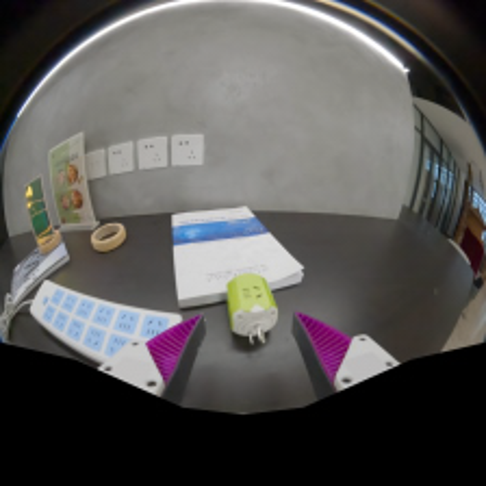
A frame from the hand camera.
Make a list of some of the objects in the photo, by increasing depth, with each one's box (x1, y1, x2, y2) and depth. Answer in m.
1. green plug adapter: [228, 273, 278, 343]; 0.224 m
2. beige tape roll: [91, 223, 126, 252]; 0.356 m
3. white paperback book: [171, 206, 304, 308]; 0.379 m
4. white wall socket: [85, 150, 106, 180]; 0.409 m
5. white wall socket: [108, 141, 135, 174]; 0.427 m
6. white wall socket: [137, 137, 167, 169]; 0.446 m
7. white wall socket: [171, 135, 204, 165]; 0.459 m

